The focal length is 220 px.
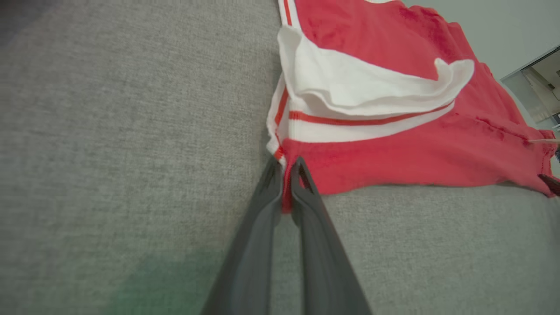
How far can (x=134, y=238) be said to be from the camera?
75mm

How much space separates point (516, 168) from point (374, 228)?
0.214m

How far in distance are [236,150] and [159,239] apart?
4.7 centimetres

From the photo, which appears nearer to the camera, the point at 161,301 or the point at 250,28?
the point at 161,301

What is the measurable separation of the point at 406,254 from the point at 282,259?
0.256 feet

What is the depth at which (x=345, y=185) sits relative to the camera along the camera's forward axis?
0.394 ft

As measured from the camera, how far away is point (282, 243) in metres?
0.095

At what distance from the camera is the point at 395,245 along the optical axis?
0.120 metres

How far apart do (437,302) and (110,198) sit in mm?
175

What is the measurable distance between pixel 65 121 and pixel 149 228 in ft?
0.173

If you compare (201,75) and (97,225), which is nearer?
(97,225)

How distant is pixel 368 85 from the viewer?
0.143 metres

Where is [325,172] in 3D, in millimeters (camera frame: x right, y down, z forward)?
(26, 13, 119)

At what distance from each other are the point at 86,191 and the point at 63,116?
31mm

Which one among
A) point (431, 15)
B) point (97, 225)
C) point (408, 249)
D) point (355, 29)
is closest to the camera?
point (97, 225)

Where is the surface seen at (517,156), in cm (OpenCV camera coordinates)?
(26.0, 0.8, 22.1)

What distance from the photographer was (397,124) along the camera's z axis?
0.156 meters

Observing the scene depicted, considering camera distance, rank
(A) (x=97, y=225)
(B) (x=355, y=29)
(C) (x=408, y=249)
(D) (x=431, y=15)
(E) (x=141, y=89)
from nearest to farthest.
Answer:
(A) (x=97, y=225) → (E) (x=141, y=89) → (C) (x=408, y=249) → (B) (x=355, y=29) → (D) (x=431, y=15)

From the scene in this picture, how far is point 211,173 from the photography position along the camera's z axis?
3.68 inches

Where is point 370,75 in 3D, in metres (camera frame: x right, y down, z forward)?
(0.065, -0.054, 0.152)

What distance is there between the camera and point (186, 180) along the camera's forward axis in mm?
88

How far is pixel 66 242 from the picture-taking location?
2.64 inches
